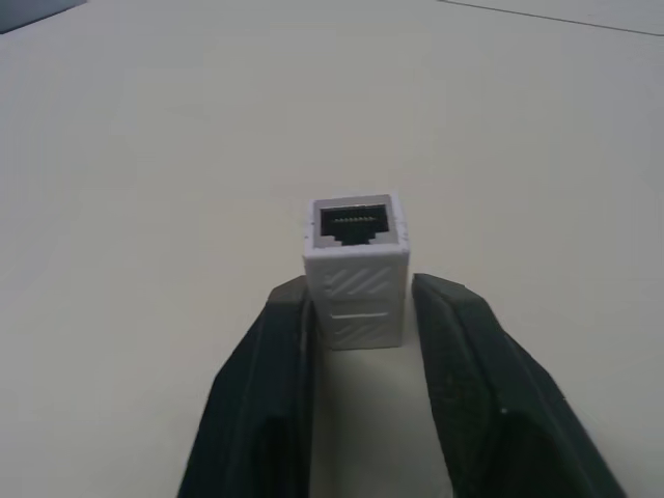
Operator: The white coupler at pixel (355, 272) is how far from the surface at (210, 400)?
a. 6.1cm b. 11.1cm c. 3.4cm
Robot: c.
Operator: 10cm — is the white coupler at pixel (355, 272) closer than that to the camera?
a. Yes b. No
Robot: a.
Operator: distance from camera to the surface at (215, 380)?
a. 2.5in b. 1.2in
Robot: a.
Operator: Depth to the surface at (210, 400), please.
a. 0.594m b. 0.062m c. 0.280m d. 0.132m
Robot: b.
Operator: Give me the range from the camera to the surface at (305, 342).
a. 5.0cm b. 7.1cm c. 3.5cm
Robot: b.
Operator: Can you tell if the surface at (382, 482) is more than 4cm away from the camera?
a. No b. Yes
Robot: b.
